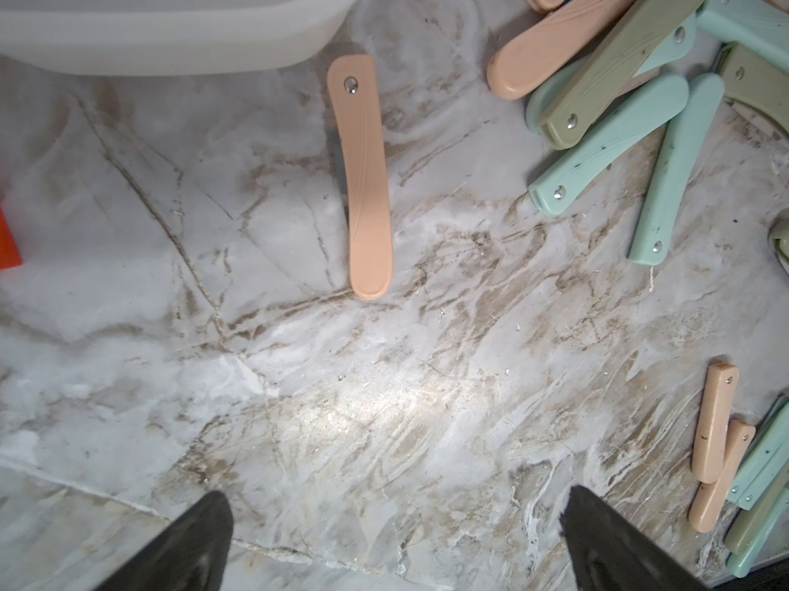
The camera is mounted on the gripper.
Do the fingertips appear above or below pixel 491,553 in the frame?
above

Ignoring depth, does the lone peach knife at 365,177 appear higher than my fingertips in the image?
yes

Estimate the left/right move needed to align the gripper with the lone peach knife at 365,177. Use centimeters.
left: 1.4 centimeters

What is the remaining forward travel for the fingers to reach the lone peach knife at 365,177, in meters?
0.101 meters

